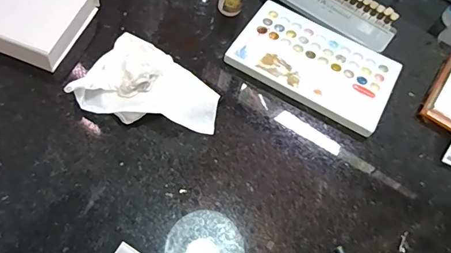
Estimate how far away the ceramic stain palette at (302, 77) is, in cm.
37.9
